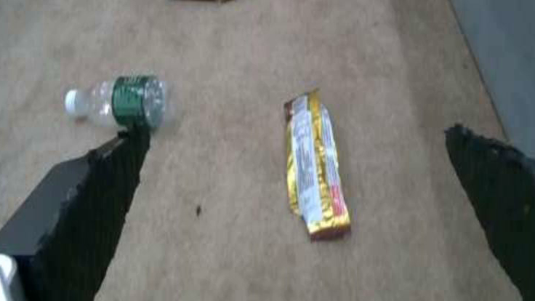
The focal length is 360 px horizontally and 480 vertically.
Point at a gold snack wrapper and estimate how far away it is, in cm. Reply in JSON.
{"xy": [314, 188], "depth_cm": 45.1}
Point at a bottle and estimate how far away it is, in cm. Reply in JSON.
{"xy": [125, 101], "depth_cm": 52.4}
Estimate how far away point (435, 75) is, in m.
0.612
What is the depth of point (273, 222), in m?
0.451
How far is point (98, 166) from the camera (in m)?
0.088
